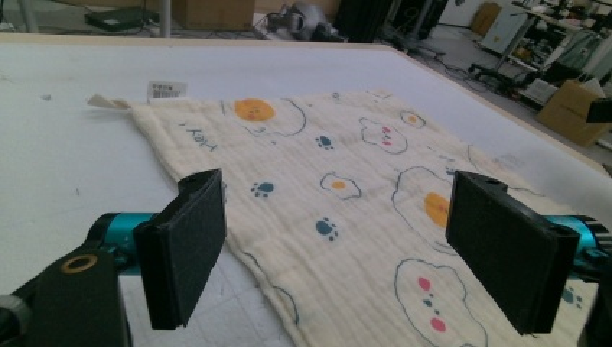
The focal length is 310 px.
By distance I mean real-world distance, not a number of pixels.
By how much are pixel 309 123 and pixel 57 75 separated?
20.6 centimetres

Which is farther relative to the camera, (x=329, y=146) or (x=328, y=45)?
(x=328, y=45)

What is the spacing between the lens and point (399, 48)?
3.269m

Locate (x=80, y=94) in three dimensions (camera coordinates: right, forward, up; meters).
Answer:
(-0.170, 0.233, 0.059)

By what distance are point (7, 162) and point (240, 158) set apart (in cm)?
12.9

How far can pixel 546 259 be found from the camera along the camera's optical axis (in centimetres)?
6.2

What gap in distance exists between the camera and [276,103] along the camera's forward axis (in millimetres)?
302

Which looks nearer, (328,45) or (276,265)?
(276,265)

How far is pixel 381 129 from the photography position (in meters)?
0.321

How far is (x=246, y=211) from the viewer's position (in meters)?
0.189

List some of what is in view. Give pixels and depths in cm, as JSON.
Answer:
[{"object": "label", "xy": [166, 90], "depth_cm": 26.8}]

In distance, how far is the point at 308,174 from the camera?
233 millimetres

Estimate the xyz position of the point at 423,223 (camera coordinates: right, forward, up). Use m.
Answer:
(0.084, 0.225, -0.036)

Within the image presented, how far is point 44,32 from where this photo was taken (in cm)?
160.1

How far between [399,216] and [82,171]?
7.99 inches

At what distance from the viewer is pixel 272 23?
2466 mm

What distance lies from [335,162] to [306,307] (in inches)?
4.98
